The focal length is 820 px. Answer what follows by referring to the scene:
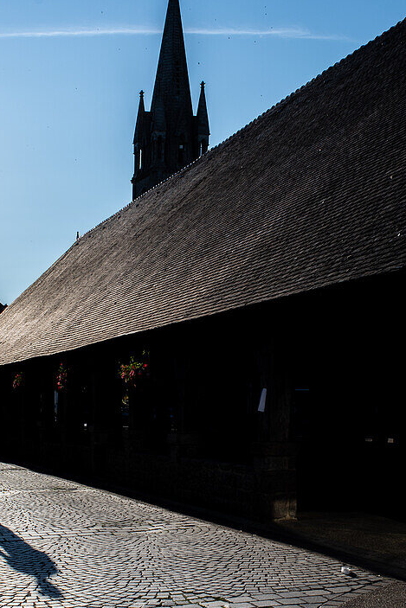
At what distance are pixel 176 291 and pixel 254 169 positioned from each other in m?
4.64

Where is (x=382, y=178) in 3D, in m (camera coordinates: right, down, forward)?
(2.54, -1.78, 11.77)

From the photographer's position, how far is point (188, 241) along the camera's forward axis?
58.0 ft

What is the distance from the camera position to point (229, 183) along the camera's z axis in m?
19.1

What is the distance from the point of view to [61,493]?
47.4 feet

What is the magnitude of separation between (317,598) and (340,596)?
0.62 ft

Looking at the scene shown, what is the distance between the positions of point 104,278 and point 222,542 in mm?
13750

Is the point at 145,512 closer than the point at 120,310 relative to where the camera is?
Yes

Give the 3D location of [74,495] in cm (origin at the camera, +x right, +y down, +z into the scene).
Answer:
(-223, 333, 1419)

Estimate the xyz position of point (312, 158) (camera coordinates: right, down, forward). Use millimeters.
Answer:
(2029, -2680, 15327)

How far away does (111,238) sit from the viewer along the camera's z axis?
90.0 ft

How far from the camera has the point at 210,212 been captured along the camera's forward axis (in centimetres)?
1825

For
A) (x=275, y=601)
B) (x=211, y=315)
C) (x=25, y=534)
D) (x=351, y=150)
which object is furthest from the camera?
(x=351, y=150)

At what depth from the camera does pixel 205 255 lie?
1560 centimetres

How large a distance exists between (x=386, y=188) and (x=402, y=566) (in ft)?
17.9

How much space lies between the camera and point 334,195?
1278cm

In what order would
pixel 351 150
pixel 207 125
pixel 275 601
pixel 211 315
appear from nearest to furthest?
pixel 275 601, pixel 211 315, pixel 351 150, pixel 207 125

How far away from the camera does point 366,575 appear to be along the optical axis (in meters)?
7.24

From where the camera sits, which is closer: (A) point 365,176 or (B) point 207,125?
(A) point 365,176

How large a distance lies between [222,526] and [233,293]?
335 centimetres

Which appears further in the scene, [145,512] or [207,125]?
[207,125]

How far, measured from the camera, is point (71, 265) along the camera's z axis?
3004cm

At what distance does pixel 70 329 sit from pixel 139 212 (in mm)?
7640
